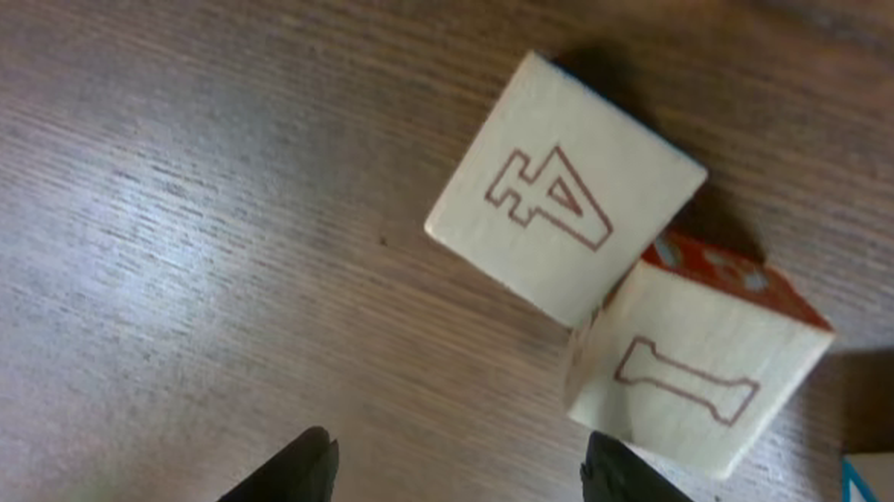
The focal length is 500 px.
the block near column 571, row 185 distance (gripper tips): 56 millimetres.
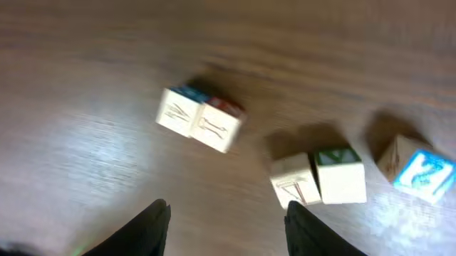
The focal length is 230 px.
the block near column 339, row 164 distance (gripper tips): 105 millimetres.
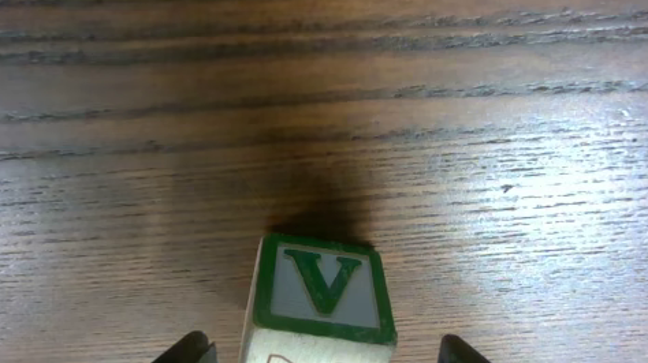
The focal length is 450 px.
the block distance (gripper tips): 8 millimetres.
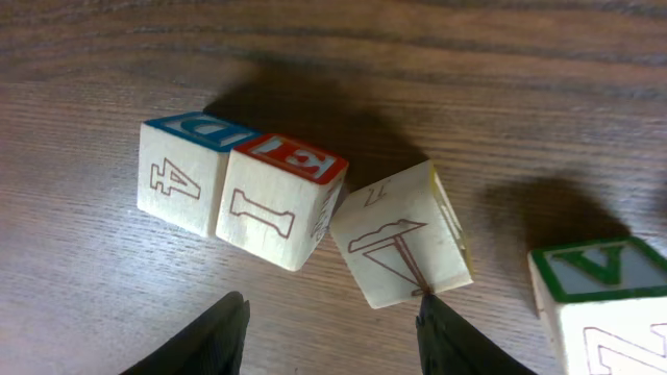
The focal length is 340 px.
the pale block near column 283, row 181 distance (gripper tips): 38 millimetres.
